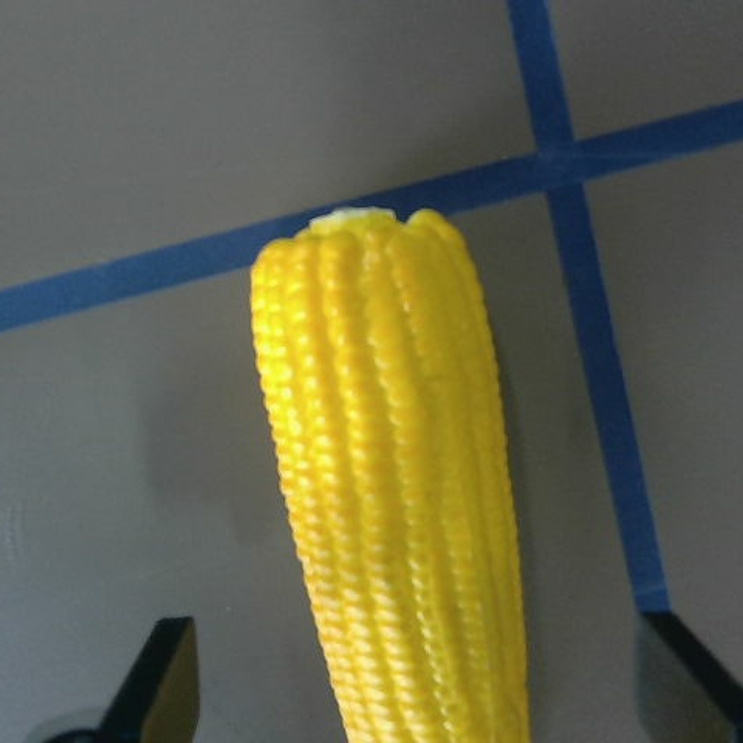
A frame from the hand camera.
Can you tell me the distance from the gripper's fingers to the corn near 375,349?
6.7 centimeters.
